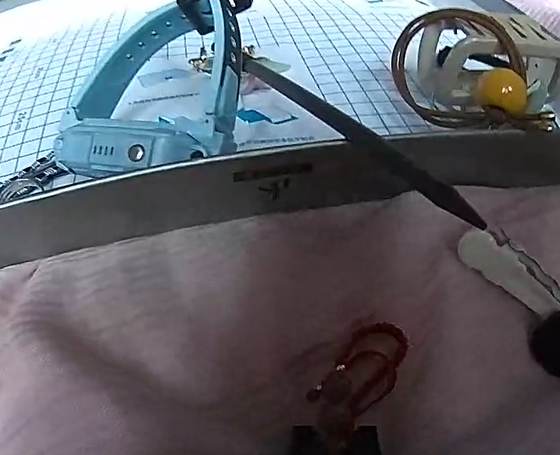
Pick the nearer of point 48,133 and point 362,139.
point 362,139
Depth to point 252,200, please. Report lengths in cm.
13.6
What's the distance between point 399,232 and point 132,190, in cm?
7.4
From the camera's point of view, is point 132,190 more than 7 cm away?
Yes
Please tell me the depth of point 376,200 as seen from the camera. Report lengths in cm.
14.2
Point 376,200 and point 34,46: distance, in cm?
22.6
